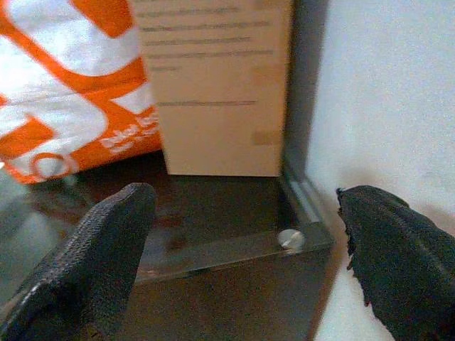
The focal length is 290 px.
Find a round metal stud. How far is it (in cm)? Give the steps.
Pixel: (291, 239)
Edges: (278, 241), (304, 241)
Size in pixels = 304 − 278 = 26 px
Real size ≈ 3.2 cm
Depth = focal length × real size ÷ size in pixels = 290 × 3.2 ÷ 26 = 35.7 cm
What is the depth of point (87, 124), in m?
0.411
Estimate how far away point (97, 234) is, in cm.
6.5
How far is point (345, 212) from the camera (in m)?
0.100
